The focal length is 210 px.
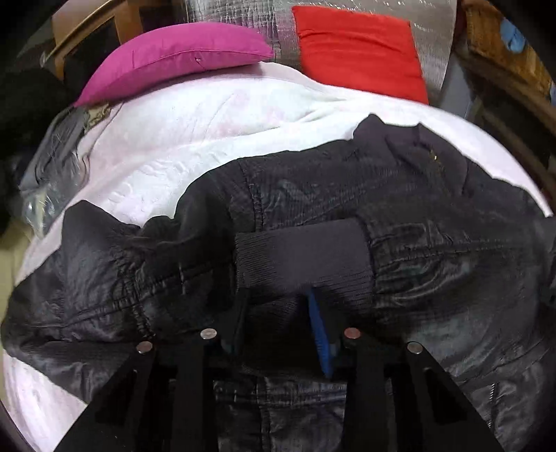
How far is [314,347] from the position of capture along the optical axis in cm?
10.5

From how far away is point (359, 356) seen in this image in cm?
6.1

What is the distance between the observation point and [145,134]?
0.983 feet

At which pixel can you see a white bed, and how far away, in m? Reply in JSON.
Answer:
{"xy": [181, 138], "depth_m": 0.305}

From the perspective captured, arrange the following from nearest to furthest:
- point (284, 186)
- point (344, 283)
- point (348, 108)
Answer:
point (344, 283) → point (284, 186) → point (348, 108)

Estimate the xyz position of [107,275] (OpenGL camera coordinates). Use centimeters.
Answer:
(-10.8, -2.4, -10.3)

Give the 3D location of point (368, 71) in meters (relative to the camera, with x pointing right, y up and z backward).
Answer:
(0.245, 0.451, -0.400)

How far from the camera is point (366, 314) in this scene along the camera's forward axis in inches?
4.46

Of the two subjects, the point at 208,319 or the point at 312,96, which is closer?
the point at 208,319

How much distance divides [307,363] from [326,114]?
13.92 inches

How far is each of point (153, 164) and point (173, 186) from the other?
0.326ft

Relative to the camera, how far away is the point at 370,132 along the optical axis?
0.692ft

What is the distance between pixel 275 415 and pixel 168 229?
13.7cm

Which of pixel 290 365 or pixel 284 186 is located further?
pixel 284 186

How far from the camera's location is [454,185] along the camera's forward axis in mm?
160

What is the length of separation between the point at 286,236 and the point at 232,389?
0.10 metres

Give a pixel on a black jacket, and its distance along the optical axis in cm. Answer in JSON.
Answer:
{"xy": [347, 194], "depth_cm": 16.1}

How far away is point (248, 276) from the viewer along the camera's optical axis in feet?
0.41

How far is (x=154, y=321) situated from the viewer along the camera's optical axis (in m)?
0.10
